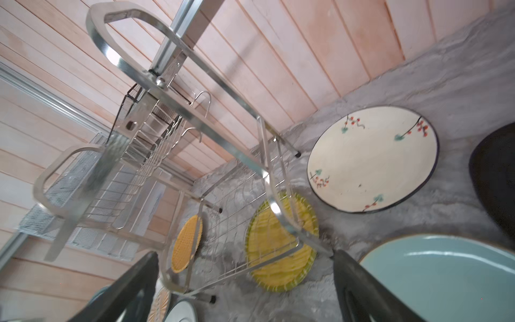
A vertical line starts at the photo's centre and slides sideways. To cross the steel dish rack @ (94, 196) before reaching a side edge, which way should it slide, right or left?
Left
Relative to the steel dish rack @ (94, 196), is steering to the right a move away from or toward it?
Away from
